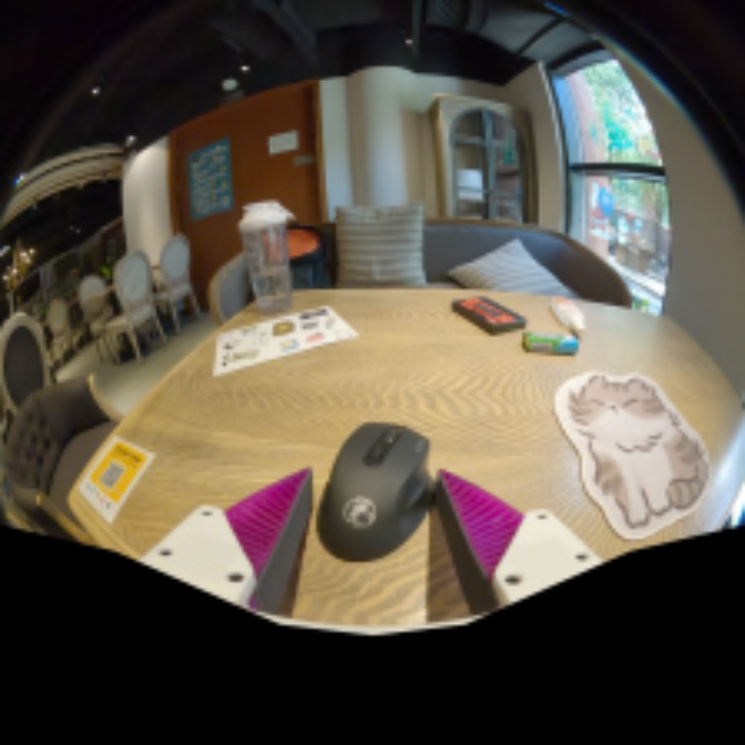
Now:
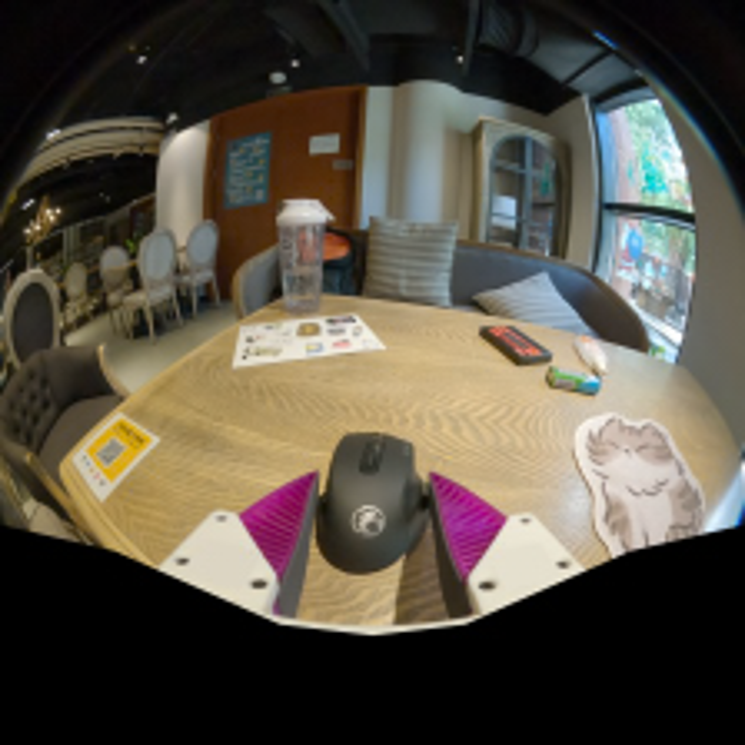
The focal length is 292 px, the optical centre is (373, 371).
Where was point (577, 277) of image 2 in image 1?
[550, 241]
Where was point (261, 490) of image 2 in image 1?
[250, 488]
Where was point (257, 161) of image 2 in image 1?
[219, 168]
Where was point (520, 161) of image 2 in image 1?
[480, 133]
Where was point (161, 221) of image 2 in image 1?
[132, 243]
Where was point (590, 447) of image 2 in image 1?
[572, 407]
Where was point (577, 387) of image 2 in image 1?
[554, 349]
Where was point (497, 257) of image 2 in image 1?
[467, 231]
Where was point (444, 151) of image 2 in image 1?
[402, 133]
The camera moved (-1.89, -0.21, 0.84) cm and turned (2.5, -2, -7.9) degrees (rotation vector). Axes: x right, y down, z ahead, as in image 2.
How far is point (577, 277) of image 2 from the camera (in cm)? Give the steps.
Match in image 1: (550, 241)
Lens distortion: too large to triangulate
Estimated depth ≈ 123.5 cm
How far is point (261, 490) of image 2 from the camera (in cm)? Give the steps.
Match in image 1: (250, 488)
Lens distortion: too large to triangulate
Estimated depth ≈ 20.1 cm
